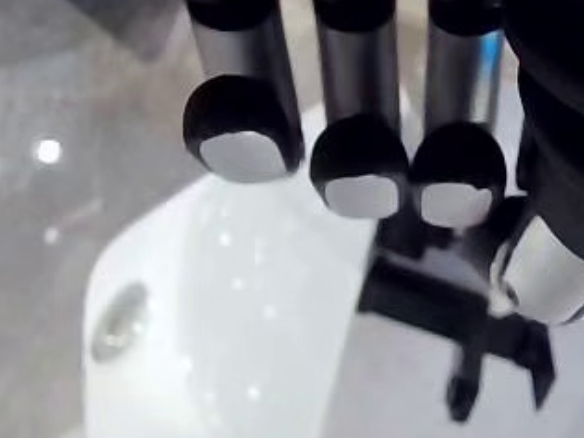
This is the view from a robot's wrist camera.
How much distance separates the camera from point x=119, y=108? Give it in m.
0.116 metres.
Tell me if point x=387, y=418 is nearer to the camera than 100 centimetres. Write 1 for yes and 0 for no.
1
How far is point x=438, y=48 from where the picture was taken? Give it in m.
0.112 metres.
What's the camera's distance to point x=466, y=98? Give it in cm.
11.9 centimetres.
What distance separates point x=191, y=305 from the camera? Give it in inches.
17.1 inches.
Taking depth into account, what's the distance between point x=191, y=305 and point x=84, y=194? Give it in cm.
33.1 centimetres.
